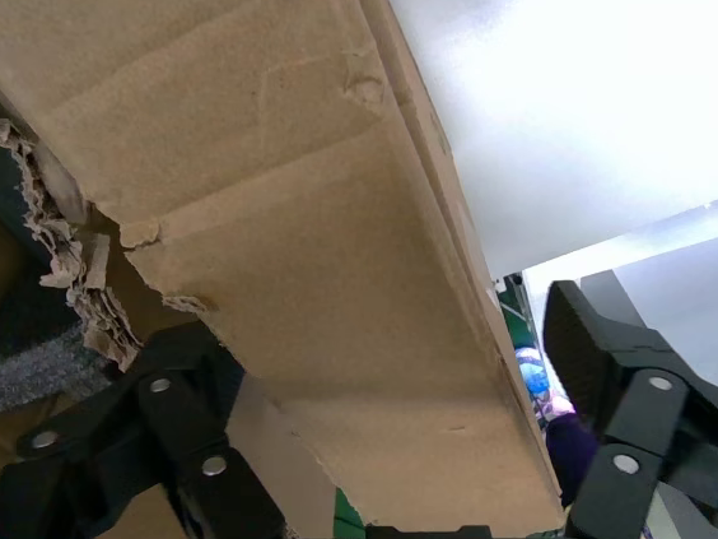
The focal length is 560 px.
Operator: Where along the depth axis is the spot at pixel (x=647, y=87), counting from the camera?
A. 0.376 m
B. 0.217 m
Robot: A
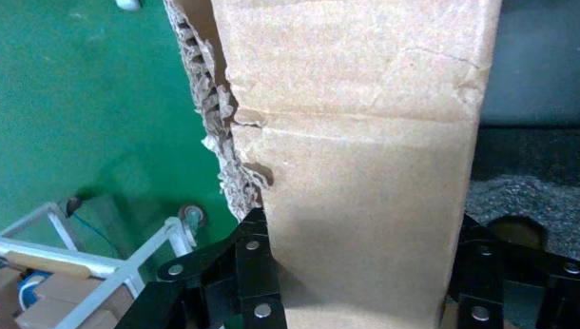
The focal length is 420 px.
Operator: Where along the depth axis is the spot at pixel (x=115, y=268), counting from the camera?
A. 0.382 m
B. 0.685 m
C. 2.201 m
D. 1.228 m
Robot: D
